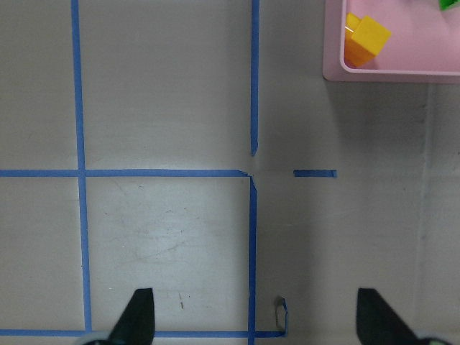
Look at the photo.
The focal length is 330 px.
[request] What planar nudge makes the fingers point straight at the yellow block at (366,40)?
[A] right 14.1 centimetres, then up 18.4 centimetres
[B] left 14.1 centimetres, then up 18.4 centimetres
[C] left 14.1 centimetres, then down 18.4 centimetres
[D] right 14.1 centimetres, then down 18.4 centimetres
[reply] A
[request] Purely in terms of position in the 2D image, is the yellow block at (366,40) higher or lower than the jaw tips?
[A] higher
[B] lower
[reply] A
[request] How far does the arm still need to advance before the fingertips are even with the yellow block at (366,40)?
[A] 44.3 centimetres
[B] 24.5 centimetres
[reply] B
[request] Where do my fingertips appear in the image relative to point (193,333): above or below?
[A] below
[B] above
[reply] B
